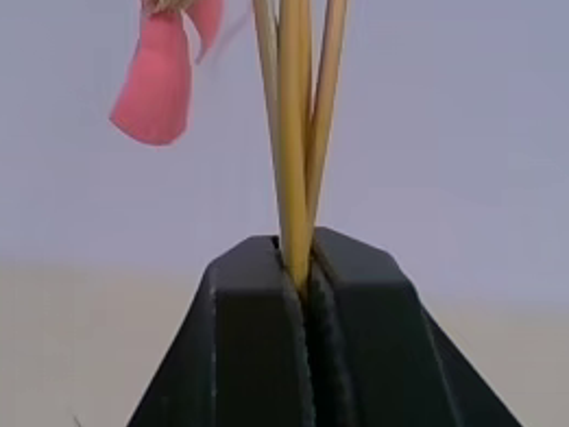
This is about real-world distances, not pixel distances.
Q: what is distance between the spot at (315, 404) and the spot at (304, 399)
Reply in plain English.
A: It comes to 0.006m.
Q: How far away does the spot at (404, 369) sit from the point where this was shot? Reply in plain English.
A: The depth is 0.070m.
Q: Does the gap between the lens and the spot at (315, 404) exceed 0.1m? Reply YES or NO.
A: NO
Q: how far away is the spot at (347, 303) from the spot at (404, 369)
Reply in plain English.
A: Somewhere around 0.008m.
